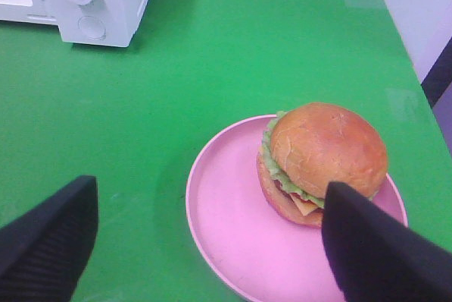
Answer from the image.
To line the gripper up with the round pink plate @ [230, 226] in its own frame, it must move 17 centimetres down.
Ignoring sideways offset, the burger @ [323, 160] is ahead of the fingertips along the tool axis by 17 centimetres.
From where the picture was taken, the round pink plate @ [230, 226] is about 37 centimetres away.
